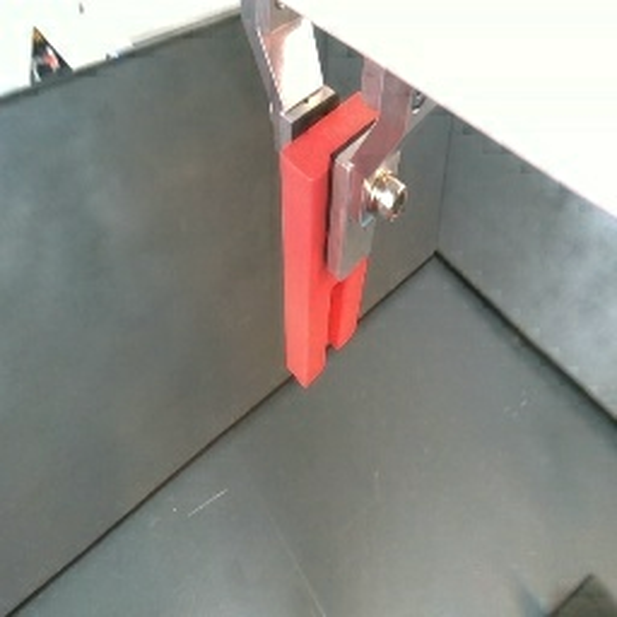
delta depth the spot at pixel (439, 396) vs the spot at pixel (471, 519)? ~1.9 inches.
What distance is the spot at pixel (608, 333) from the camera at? ~12.2 inches.
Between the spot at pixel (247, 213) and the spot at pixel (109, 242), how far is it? ~3.9 inches.
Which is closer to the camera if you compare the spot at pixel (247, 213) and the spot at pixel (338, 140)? The spot at pixel (338, 140).
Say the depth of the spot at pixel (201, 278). ~11.0 inches.
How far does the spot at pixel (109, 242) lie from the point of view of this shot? ~9.8 inches.
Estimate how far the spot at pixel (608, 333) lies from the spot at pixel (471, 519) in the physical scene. ~6.6 inches.
